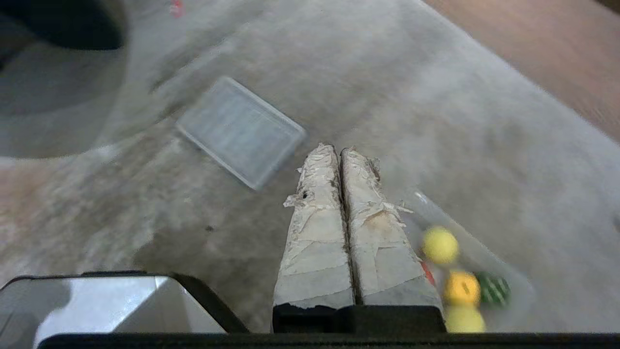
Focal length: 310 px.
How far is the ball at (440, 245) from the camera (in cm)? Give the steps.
Actual span: about 6.7 cm
Edge pixels: (435, 263), (446, 229)
Apparent span = sqrt((446 - 435)^2 + (263 - 229)^2) = 36 px
Distance from the camera = focal length * actual span / apparent span = 310 * 6.7 / 36 = 57.7 cm
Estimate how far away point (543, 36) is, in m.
0.78
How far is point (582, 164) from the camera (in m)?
0.66
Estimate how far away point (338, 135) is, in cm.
72.7
